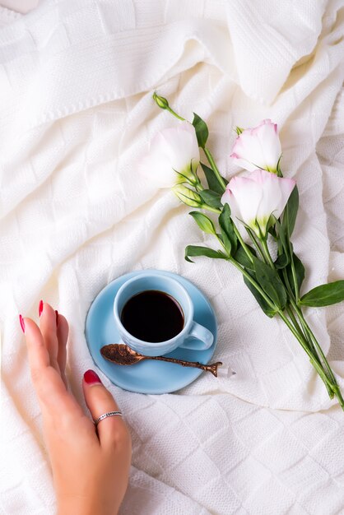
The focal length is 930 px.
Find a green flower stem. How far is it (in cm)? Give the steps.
Pixel: (305, 336)
Edges: (261, 240), (343, 405)
Apparent span = sqrt((343 - 261)^2 + (405 - 240)^2) = 184 px
Actual span ≈ 20.1 cm
Depth = focal length * actual span / apparent span = 930 * 20.1 / 184 = 101.6 cm
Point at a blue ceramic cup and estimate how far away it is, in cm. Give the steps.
Pixel: (183, 300)
Edges: (123, 285), (204, 350)
Apparent span = sqrt((204 - 123)^2 + (350 - 285)^2) = 104 px
Actual span ≈ 11.2 cm
Depth = focal length * actual span / apparent span = 930 * 11.2 / 104 = 100.2 cm
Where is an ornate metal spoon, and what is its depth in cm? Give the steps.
Pixel: (136, 357)
Edges: (100, 350), (216, 368)
Apparent span = sqrt((216 - 100)^2 + (368 - 350)^2) = 117 px
Actual span ≈ 12.7 cm
Depth = focal length * actual span / apparent span = 930 * 12.7 / 117 = 100.9 cm
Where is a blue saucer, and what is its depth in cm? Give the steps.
Pixel: (149, 368)
Edges: (86, 327), (208, 361)
Apparent span = sqrt((208 - 86)^2 + (361 - 327)^2) = 127 px
Actual span ≈ 13.9 cm
Depth = focal length * actual span / apparent span = 930 * 13.9 / 127 = 101.8 cm
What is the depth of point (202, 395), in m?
1.018
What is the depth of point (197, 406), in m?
1.005
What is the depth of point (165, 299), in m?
1.021
